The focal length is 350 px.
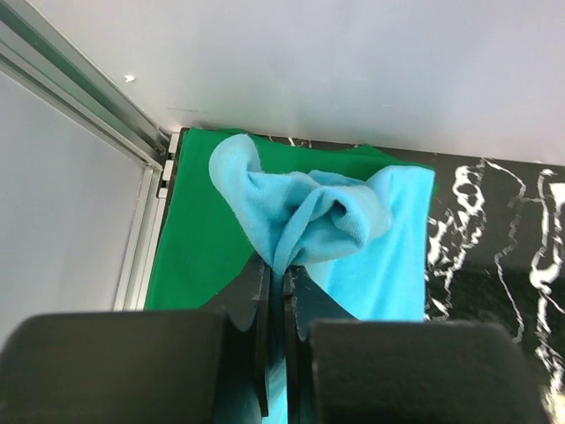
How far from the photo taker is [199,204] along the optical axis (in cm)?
29.8

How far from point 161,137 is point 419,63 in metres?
0.25

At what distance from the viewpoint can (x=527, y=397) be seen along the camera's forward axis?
30 millimetres

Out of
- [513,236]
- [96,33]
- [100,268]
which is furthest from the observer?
[100,268]

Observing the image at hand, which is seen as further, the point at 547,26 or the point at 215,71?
the point at 215,71

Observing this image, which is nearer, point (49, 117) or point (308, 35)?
point (308, 35)

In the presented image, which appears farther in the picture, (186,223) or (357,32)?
(186,223)

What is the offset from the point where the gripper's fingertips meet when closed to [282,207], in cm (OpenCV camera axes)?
(0.2, -2.2, -3.2)

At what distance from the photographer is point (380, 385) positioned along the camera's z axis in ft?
0.10

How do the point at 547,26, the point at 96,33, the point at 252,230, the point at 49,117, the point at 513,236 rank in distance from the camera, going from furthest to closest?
the point at 513,236, the point at 49,117, the point at 96,33, the point at 547,26, the point at 252,230

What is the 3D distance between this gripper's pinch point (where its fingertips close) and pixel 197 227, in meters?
0.16

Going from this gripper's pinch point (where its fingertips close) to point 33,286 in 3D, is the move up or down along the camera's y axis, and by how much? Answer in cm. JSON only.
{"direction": "down", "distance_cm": 3.1}

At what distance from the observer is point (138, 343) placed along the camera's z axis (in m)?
0.03

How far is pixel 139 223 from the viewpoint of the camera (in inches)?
13.50

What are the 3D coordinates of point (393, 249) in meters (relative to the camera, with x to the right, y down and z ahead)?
(0.079, 0.025, 0.249)

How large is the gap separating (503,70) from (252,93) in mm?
161

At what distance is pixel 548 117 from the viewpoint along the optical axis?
0.23 metres

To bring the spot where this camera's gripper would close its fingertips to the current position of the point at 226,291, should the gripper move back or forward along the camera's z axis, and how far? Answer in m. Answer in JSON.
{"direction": "back", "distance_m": 0.053}

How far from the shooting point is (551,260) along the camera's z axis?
28.4 cm

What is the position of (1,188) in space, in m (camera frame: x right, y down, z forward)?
(-0.173, -0.016, 0.209)

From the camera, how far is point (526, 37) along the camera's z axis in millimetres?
168

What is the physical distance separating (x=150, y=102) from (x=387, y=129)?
200 mm

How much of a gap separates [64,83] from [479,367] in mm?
279

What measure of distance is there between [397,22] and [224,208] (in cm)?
19.0

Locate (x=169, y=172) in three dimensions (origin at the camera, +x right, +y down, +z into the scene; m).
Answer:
(-0.115, -0.043, 0.347)

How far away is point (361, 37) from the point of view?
0.602 ft

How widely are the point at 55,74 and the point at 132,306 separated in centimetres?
20.7
